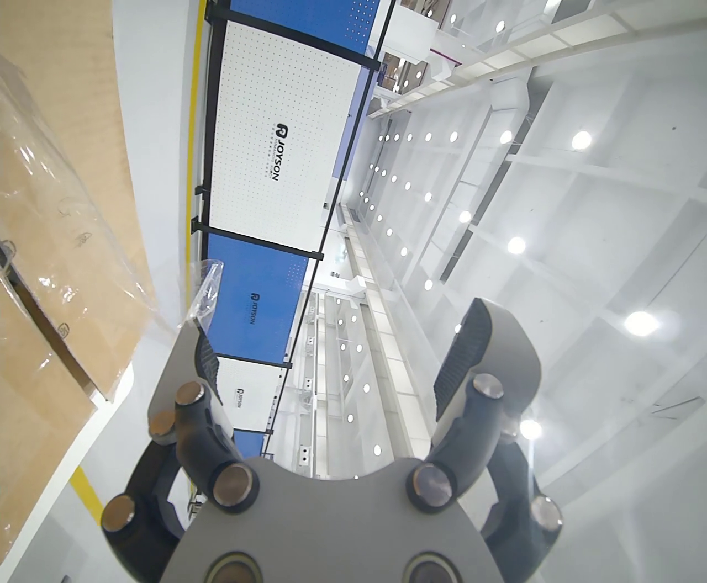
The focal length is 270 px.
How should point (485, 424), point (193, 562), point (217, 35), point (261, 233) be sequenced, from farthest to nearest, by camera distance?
1. point (261, 233)
2. point (217, 35)
3. point (485, 424)
4. point (193, 562)

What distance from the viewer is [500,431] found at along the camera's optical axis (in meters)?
0.072

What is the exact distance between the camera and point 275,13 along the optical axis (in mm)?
1632

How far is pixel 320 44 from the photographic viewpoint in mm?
1732

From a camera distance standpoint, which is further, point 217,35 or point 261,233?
point 261,233

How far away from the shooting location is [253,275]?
265.1 centimetres

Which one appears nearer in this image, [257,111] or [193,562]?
[193,562]

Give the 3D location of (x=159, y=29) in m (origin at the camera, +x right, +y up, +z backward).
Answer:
(-0.948, 1.377, -1.241)

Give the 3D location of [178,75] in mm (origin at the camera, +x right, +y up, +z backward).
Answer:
(-1015, 1350, -1542)

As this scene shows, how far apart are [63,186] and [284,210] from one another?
2.321m

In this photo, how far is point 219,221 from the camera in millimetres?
2365

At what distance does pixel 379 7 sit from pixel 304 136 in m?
0.975

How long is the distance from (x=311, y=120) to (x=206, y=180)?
3.263ft

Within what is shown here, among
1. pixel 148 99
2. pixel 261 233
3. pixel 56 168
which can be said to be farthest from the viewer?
pixel 261 233

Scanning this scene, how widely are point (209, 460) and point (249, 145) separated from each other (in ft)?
8.003

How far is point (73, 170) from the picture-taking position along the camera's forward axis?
15.3 cm

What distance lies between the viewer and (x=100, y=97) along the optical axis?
0.511 ft

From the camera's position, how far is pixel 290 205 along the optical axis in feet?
7.619

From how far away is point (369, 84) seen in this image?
1.892 meters

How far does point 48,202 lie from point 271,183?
7.542 feet

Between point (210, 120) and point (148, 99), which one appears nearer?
point (148, 99)

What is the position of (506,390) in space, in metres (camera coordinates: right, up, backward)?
(0.046, -0.027, -0.075)

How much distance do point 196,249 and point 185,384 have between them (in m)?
2.859
